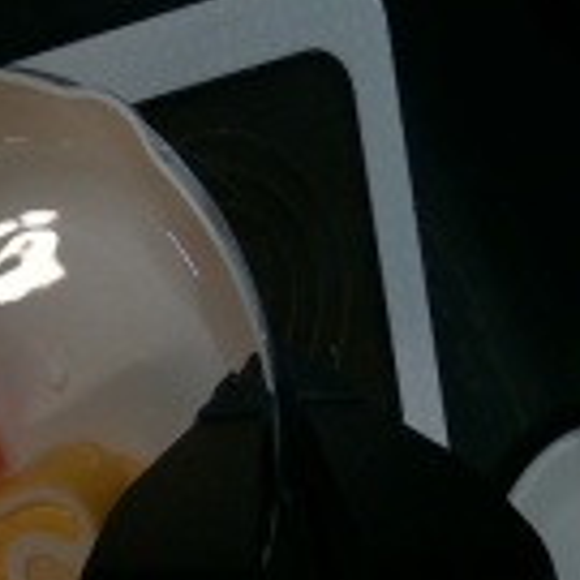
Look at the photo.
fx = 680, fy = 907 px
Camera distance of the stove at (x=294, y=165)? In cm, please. around 23.8 cm
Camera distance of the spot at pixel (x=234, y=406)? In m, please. around 0.113 m
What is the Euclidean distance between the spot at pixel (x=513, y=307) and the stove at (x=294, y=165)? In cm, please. around 10.0 cm
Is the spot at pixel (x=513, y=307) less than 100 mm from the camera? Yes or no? no
